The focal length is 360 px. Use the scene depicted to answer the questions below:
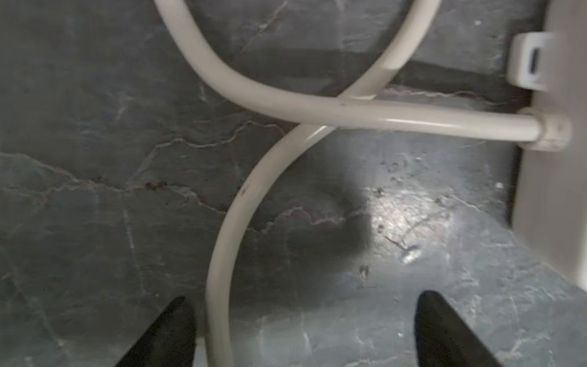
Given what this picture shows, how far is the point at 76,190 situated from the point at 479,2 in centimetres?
12.4

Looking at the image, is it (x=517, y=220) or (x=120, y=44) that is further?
(x=517, y=220)

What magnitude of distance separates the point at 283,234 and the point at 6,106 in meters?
0.079

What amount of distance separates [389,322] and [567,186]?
0.223 feet

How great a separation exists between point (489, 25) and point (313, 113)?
63 mm

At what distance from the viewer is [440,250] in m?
0.124

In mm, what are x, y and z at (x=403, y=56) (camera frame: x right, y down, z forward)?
(31, -33, 95)

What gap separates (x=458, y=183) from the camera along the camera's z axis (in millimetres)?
117

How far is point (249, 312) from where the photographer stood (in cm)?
12.1

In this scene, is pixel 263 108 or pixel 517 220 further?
pixel 517 220

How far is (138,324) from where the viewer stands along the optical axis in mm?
117

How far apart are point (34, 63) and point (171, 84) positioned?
0.033 m

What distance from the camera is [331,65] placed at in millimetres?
98

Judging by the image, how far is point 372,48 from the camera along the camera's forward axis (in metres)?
0.098

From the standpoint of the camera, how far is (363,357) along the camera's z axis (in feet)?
0.438

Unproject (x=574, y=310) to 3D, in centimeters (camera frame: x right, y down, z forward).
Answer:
(10.6, 4.3, 14.2)

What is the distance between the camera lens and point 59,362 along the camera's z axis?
11.7cm

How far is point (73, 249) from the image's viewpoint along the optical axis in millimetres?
106

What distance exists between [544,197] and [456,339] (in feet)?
0.175

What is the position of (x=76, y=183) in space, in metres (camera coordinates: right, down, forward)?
(-0.058, -0.001, 0.100)

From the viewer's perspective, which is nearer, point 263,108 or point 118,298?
point 263,108
